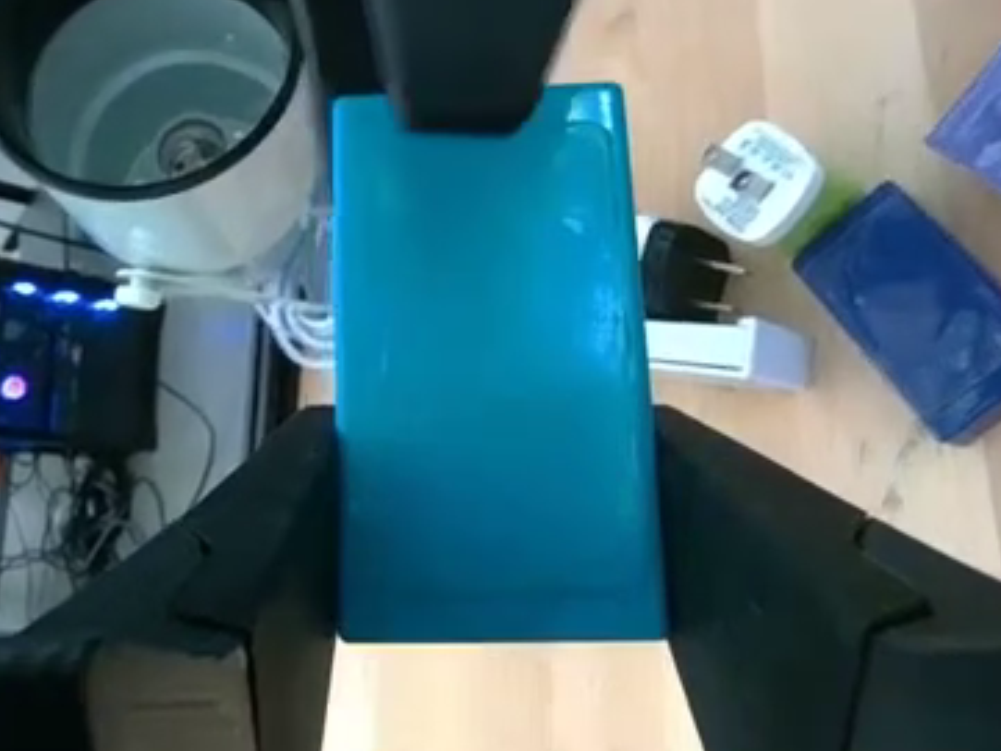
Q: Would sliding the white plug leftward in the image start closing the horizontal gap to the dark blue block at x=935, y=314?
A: No.
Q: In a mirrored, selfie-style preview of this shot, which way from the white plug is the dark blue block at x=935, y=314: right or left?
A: Left.
